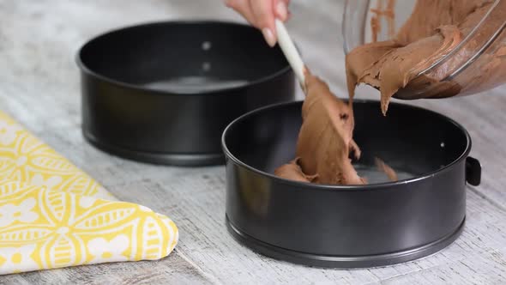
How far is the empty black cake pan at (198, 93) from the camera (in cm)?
119.1
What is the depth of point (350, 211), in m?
0.981
